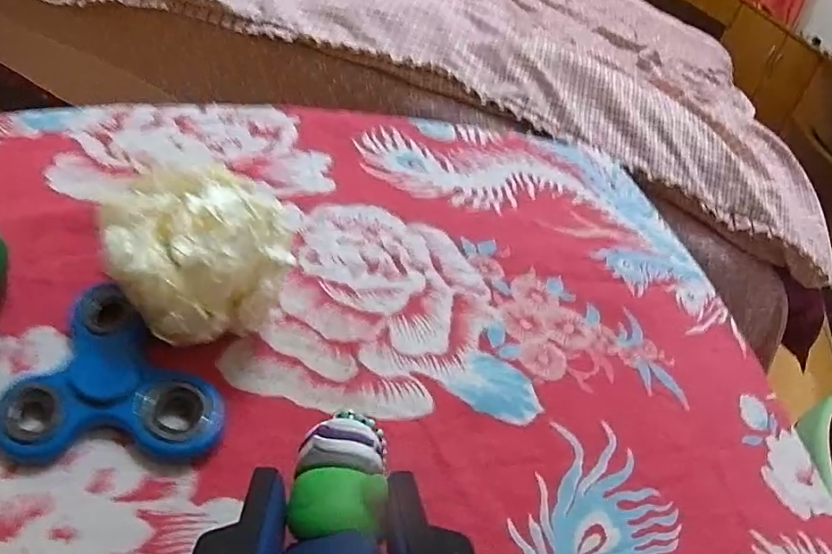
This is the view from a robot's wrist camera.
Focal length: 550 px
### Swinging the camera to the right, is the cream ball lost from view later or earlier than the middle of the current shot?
earlier

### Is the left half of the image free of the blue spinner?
no

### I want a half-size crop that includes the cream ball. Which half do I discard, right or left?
right

